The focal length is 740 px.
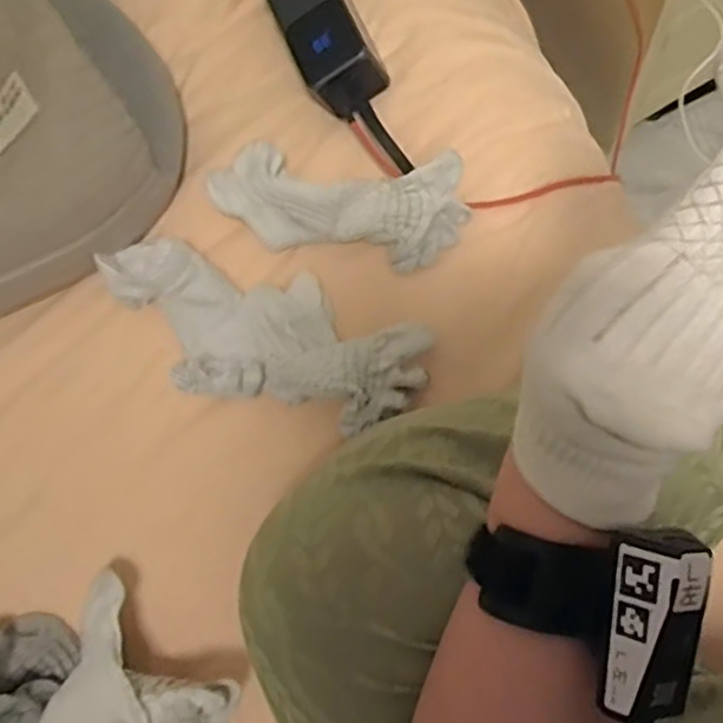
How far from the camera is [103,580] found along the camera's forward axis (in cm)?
51.4

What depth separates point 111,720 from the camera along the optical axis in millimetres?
461

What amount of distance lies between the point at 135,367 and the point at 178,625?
0.631 feet

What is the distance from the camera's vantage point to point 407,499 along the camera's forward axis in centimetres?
36.2

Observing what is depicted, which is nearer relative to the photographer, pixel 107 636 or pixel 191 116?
pixel 107 636

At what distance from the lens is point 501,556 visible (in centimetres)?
28.9

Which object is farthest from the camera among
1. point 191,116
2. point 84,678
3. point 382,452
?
point 191,116

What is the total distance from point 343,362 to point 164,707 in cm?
24.3

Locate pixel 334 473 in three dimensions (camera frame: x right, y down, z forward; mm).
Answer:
(-11, 60, 388)

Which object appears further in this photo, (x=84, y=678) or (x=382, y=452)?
(x=84, y=678)

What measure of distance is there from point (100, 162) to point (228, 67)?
0.493ft

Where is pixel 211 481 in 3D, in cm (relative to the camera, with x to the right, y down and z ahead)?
(-10.2, 8.8, 55.0)

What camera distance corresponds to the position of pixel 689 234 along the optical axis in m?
0.23

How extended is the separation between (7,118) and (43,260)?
92 mm

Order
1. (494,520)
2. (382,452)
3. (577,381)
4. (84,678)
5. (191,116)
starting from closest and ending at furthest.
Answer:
(577,381)
(494,520)
(382,452)
(84,678)
(191,116)

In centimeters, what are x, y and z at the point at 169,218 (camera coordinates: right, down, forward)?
(-13.6, -10.4, 58.8)

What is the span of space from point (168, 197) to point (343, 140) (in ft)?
0.46

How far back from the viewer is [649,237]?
0.23m

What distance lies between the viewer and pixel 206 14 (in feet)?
2.13

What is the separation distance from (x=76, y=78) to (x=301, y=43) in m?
0.16

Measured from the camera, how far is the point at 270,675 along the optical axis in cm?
36.4

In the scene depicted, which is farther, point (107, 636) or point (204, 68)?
point (204, 68)

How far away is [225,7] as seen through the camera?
64.8 centimetres
